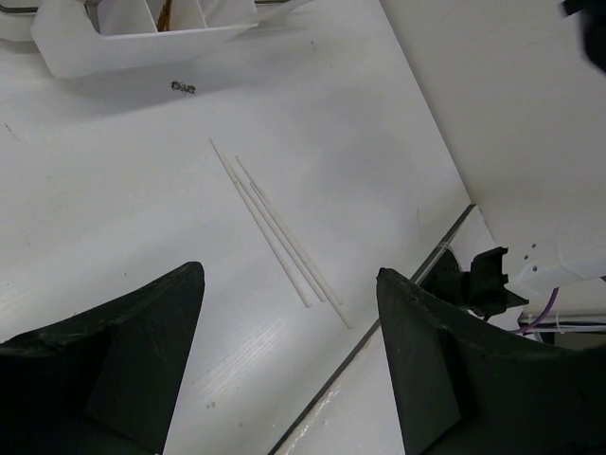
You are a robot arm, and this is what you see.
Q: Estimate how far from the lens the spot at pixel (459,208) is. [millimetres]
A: Approx. 788 mm.
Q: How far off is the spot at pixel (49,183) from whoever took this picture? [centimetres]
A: Approx. 31.0 cm.
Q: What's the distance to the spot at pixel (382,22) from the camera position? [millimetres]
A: Approx. 752 mm.
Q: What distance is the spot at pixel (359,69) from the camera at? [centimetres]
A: Approx. 65.8 cm.
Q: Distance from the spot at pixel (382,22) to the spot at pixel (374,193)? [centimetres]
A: Approx. 39.7 cm.
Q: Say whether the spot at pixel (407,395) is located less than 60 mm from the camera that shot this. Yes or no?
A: No.
